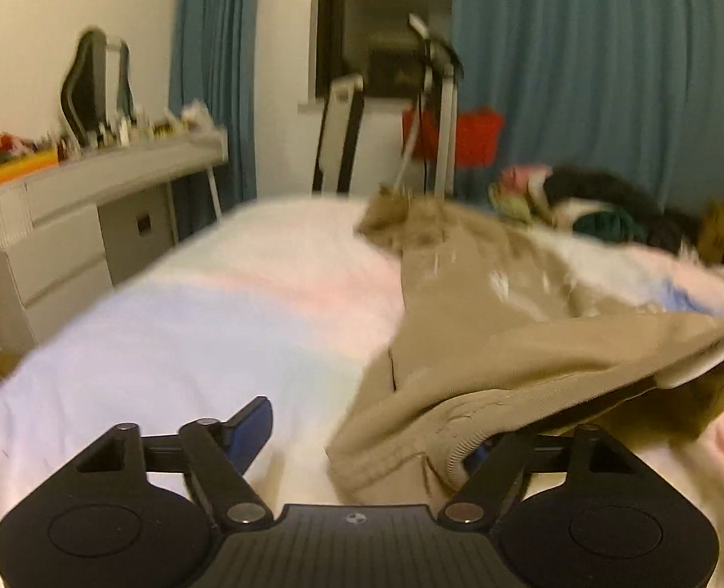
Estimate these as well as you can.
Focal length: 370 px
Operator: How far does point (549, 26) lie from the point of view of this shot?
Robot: 1161 millimetres.
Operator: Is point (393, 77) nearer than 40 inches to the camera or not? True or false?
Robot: False.
